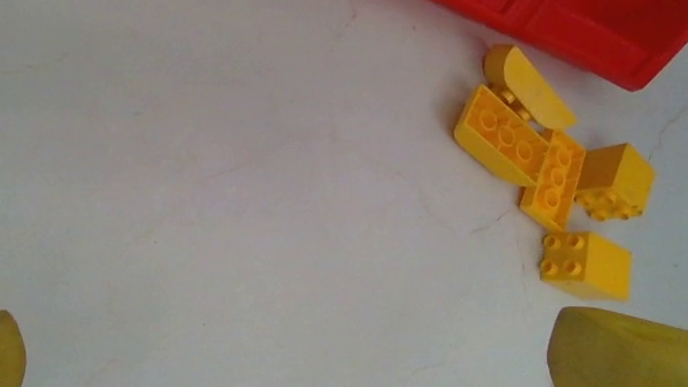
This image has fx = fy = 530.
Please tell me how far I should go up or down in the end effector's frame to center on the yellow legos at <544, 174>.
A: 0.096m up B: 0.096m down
B
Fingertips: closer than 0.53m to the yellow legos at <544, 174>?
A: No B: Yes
B
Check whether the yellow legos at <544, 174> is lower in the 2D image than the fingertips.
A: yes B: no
B
